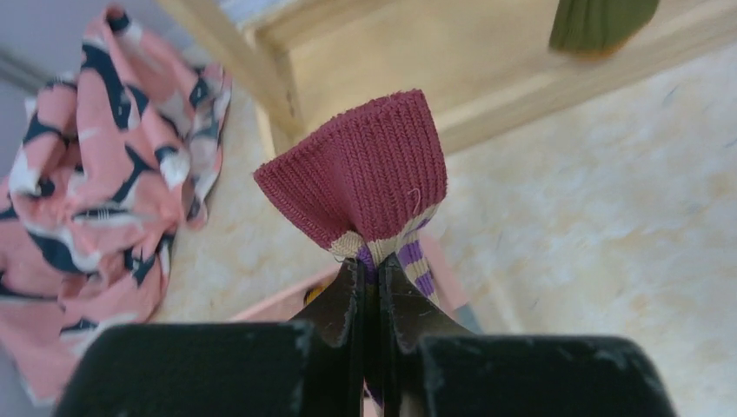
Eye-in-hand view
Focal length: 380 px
Which one is more distant from the lens: the maroon-cuffed sock @ (x=365, y=174) or the spot at pixel (x=594, y=43)?
Answer: the spot at pixel (x=594, y=43)
Along the optical axis, what's the offset from the spot at pixel (x=331, y=175) to the spot at pixel (x=600, y=94)? Roughly is fine.
Answer: roughly 214 millimeters
Distance of the maroon-cuffed sock @ (x=365, y=174) relative to the spot at pixel (x=455, y=147)? Roughly is fine.
Answer: roughly 249 millimeters
From this vantage point, how far off is the spot at pixel (x=421, y=223)? Roughly is fine.
Answer: roughly 132 millimeters
What's the depth to the spot at pixel (x=519, y=297)? Roughly is fine.
Answer: roughly 303 millimeters
